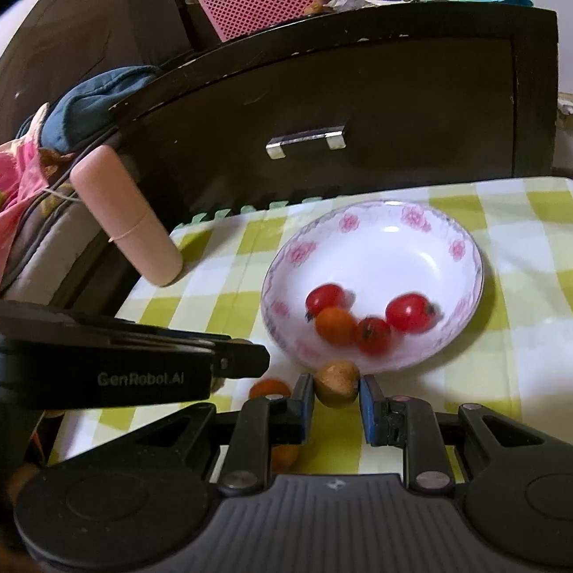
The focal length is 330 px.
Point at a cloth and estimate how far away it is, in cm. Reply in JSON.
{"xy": [564, 349], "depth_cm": 20.1}
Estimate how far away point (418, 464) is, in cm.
6.3
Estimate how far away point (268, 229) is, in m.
0.38
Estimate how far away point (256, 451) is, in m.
0.07
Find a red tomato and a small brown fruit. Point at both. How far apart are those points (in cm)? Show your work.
Red tomato: pixel (410, 313), depth ≈ 22.9 cm
Small brown fruit: pixel (336, 382), depth ≈ 13.5 cm
Difference across the image ≈ 5.9 cm
Depth difference = 22.9 − 13.5 = 9.4 cm
Distance = √(difference across the image² + depth difference²) = √(5.9² + 9.4²) = 11.1 cm
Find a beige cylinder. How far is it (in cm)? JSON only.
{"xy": [101, 180], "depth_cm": 25.0}
